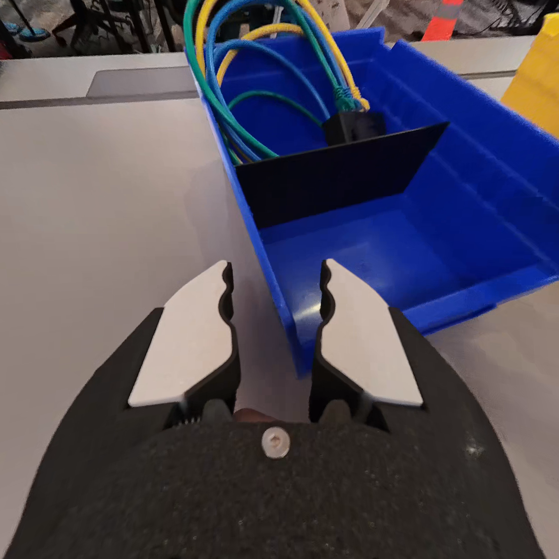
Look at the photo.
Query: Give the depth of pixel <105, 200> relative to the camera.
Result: 26.1 centimeters
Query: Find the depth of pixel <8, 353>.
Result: 18.0 centimeters
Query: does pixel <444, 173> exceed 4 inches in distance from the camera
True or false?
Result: true
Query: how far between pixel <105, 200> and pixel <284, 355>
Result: 25.9 centimeters
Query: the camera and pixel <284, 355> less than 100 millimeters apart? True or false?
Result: false
